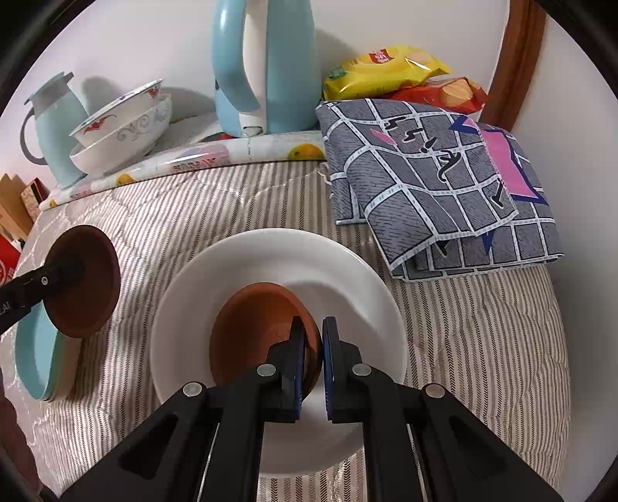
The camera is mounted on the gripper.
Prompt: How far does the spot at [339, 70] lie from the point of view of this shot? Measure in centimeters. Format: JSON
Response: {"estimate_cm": 24.5}

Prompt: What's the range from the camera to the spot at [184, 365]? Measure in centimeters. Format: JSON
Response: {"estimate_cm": 10.0}

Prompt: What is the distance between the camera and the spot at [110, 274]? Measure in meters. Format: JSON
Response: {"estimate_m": 0.100}

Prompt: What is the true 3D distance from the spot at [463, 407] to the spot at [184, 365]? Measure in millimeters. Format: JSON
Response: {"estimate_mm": 122}

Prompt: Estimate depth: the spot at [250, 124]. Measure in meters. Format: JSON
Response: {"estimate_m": 0.231}

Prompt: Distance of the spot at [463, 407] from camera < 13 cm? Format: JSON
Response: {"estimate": true}

